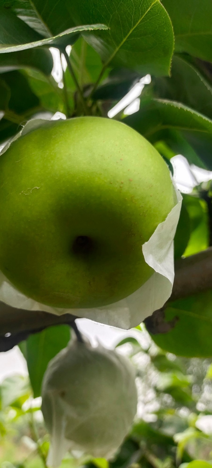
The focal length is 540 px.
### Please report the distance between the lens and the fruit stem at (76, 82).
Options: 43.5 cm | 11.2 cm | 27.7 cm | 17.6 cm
27.7 cm

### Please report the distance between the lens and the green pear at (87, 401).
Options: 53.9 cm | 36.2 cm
36.2 cm

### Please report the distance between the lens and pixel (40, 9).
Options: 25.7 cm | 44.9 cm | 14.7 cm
25.7 cm

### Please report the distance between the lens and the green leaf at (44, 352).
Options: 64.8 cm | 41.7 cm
41.7 cm

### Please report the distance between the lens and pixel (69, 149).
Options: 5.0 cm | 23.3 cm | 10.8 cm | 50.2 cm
23.3 cm

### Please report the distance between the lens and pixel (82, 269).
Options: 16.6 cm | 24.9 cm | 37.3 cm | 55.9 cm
24.9 cm

